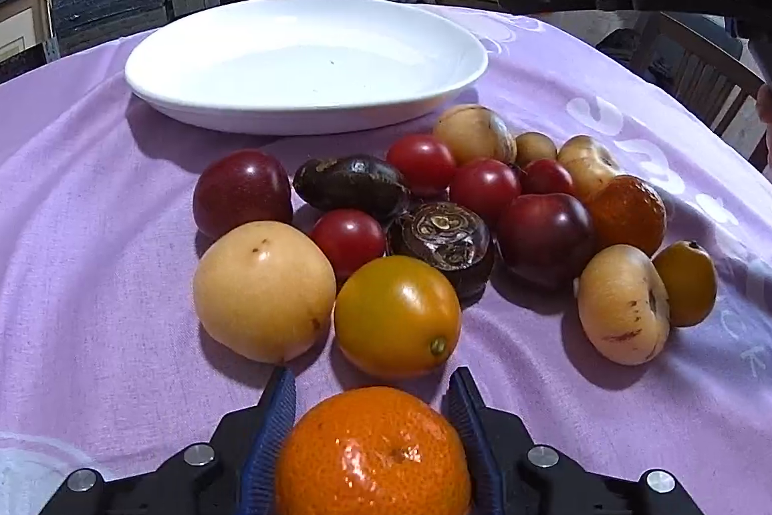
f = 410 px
depth at the yellow-orange fruit located at x=396, y=316: 109 mm
the mandarin located at x=371, y=480 z-depth: 74 mm
width of the yellow-orange fruit located at x=396, y=316: 37 mm
